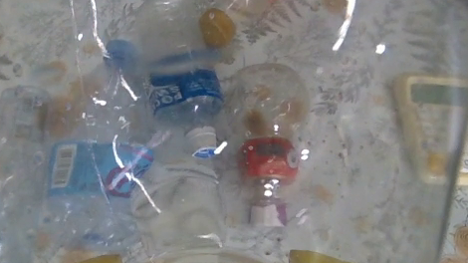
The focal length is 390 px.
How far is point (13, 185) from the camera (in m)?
0.317
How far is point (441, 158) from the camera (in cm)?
38.1
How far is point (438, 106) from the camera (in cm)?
40.2
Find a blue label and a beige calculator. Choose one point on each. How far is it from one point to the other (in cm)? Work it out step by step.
Blue label: pixel (168, 90), depth ≈ 35.1 cm
Beige calculator: pixel (427, 100), depth ≈ 40.5 cm
Gap across the image ≈ 26.9 cm
Depth gap = 40.5 − 35.1 = 5.4 cm
Distance = √(gap across the image² + depth gap²) = √(26.9² + 5.4²) = 27.4 cm
